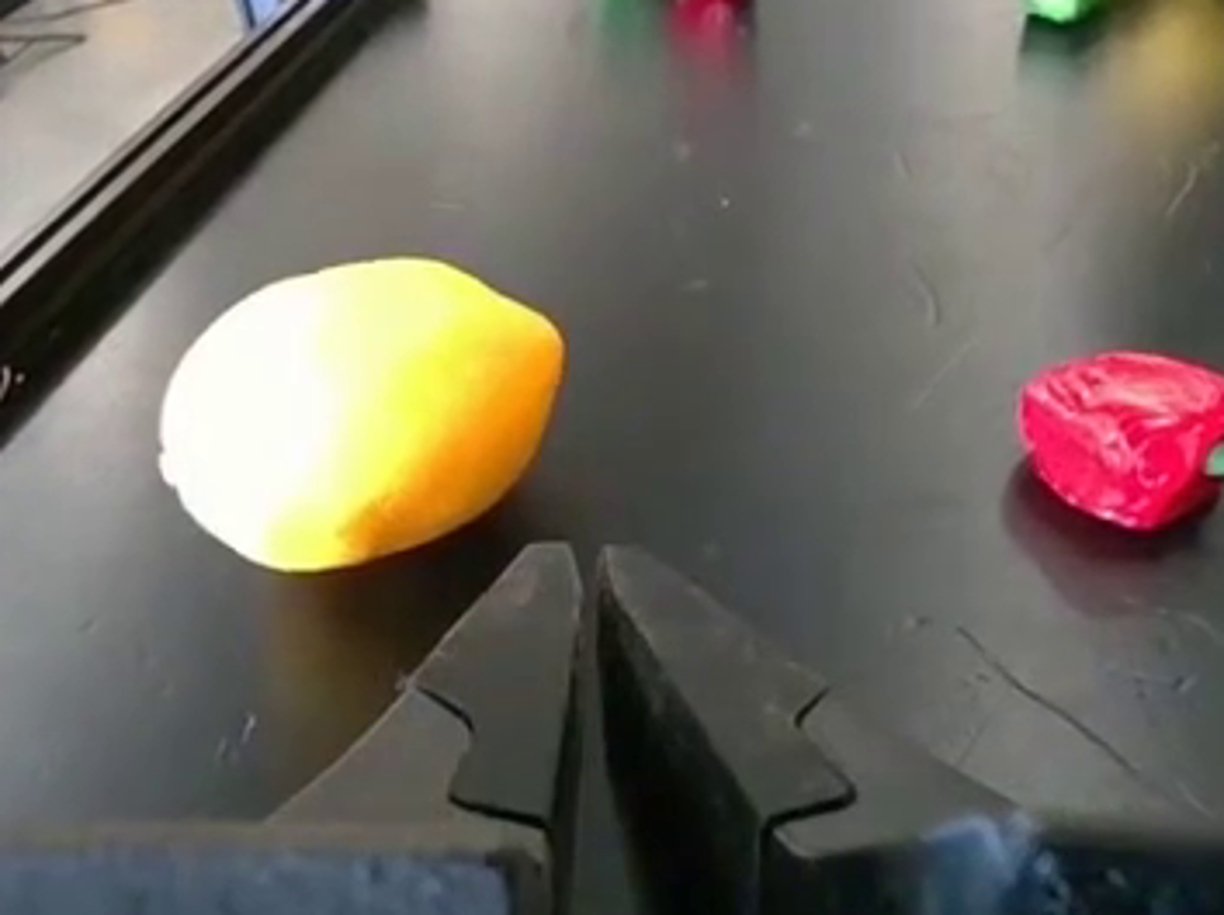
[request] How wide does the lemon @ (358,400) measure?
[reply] 5.5 centimetres
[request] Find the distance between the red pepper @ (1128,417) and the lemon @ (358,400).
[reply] 13.8 centimetres
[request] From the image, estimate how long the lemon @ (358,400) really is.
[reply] 8.1 centimetres
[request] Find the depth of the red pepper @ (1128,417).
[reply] 20.0 centimetres
